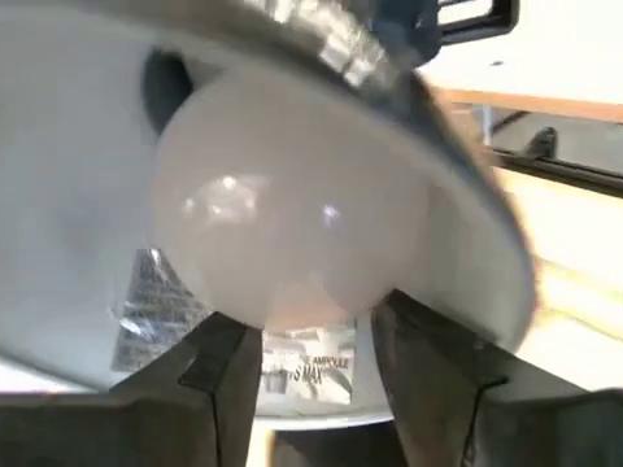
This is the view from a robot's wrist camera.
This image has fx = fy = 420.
**What's the z-distance of the spot at pixel (312, 217) from the camera?
a) 8 cm b) 5 cm**
a

**Q: distance between the spot at pixel (312, 217) and the spot at pixel (85, 405)?
a) 11 cm b) 5 cm**
b

**I want to know how far the spot at pixel (192, 358) is from the spot at pixel (406, 347).
a) 5 cm b) 7 cm**
a

**is the spot at pixel (406, 347) nearer to camera compared to the spot at pixel (85, 405)
a) No b) Yes**
a

**depth from camera for the spot at pixel (192, 358)
a) 7 cm b) 4 cm**
a

**Depth to the spot at pixel (297, 214), please.
a) 2 cm b) 15 cm c) 4 cm d) 8 cm**
d

**Kindly provide the distance between the spot at pixel (239, 166) and the spot at pixel (310, 261).
a) 1 cm b) 2 cm c) 4 cm**
b

**Please report the distance between the lens and the spot at pixel (310, 261).
a) 4 cm b) 8 cm c) 28 cm d) 15 cm**
b

